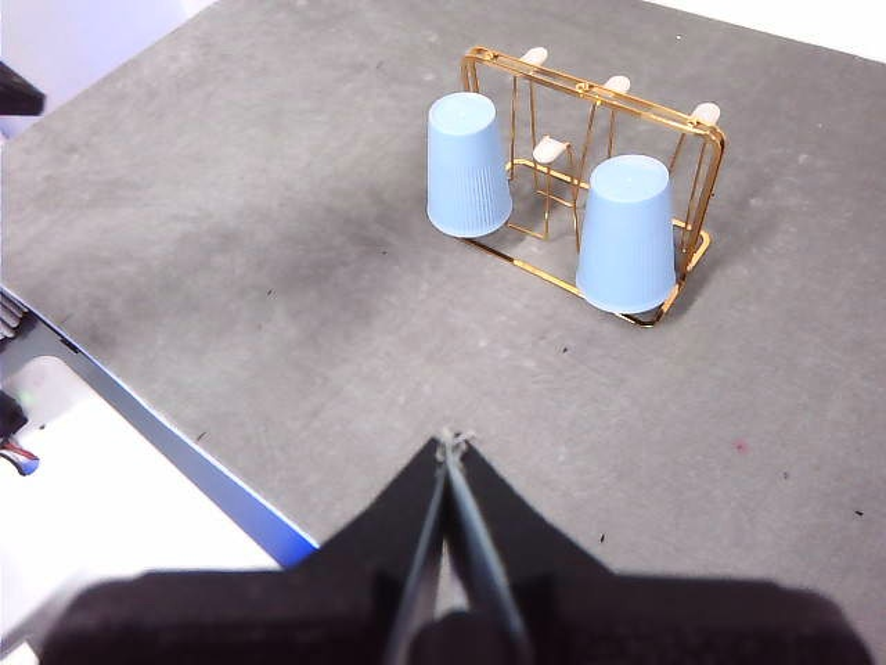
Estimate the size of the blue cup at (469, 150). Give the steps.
Physical size ~ 12.1 cm
Edges: (469, 93), (469, 236)
Apparent size = 236 - 93 = 143 px
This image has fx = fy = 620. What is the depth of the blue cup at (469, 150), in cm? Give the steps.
Distance = focal length * physical size / apparent size = 620 * 12.1 / 143 = 52.5 cm
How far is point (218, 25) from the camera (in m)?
0.90
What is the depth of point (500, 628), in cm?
8.0
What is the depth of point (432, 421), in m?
0.53
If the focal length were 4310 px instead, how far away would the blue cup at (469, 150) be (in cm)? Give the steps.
Distance = focal length * physical size / apparent size = 4310 * 12.1 / 143 = 364.7 cm
